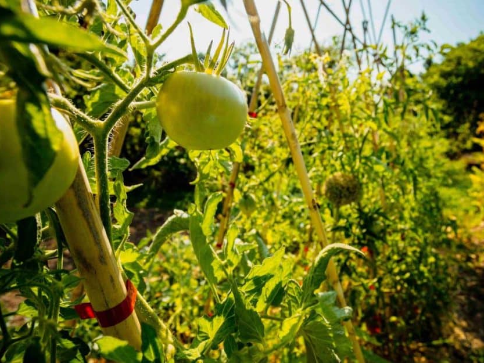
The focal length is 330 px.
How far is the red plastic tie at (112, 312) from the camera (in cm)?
33.5
